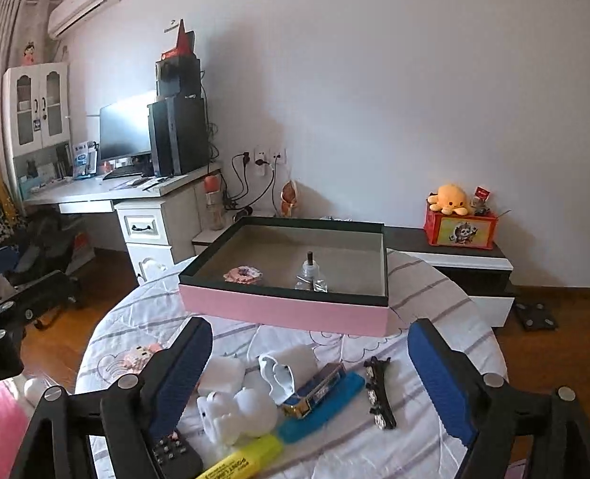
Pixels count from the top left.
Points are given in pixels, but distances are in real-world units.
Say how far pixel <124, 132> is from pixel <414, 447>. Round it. 72 inches.
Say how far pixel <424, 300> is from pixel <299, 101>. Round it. 47 inches.
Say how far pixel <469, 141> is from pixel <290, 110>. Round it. 35 inches.
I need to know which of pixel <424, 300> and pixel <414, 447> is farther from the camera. Pixel <424, 300>.
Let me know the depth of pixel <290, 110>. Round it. 52 inches.
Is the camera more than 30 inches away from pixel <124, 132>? Yes.
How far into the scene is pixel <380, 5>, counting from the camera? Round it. 40 inches.
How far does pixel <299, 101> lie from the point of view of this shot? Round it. 51 inches.
